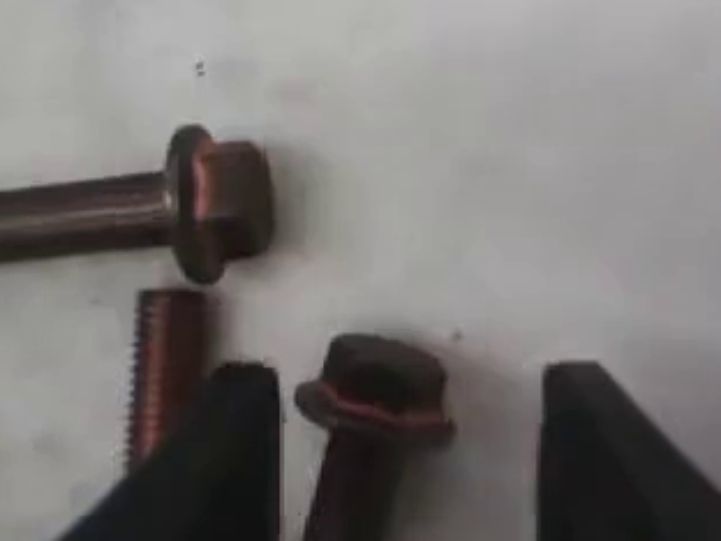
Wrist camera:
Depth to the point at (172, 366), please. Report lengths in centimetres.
Around 14.9 cm.
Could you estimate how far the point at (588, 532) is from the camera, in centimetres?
About 10.0 cm from the camera.
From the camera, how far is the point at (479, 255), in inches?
It's about 6.0 in away.
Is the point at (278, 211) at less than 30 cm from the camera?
yes
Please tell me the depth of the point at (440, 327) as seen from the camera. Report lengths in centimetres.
15.2 cm or so.
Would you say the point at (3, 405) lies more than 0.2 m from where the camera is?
no
